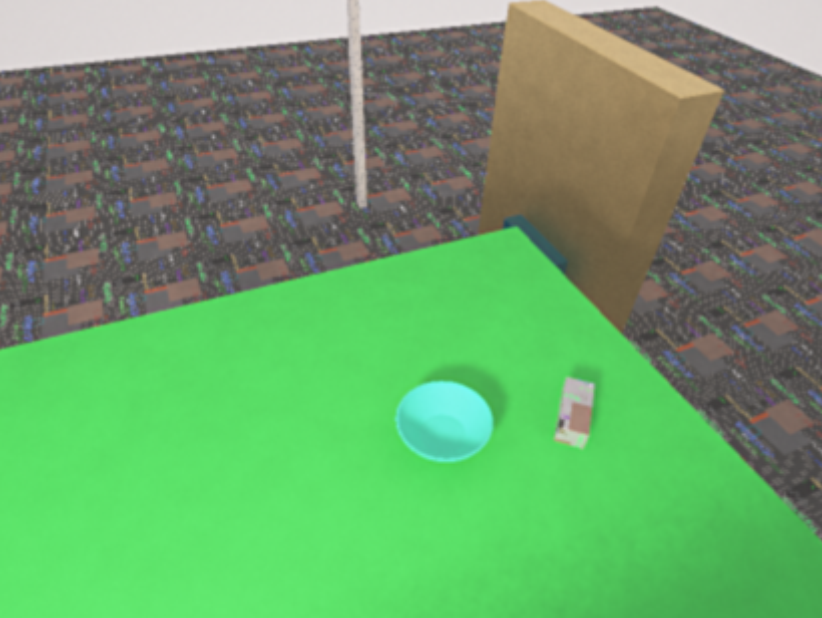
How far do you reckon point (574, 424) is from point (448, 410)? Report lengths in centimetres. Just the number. 17.8
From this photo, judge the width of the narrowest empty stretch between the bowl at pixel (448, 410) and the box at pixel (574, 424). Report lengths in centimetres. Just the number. 9.3
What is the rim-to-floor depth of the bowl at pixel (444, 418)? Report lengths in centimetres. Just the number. 3.5
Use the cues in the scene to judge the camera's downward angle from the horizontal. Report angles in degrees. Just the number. 42
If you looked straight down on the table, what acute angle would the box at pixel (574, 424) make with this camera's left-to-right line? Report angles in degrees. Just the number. 72
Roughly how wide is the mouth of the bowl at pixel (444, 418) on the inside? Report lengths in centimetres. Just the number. 12.7
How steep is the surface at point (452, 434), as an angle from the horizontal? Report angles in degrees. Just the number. 0
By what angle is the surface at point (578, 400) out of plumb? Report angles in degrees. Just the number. 90
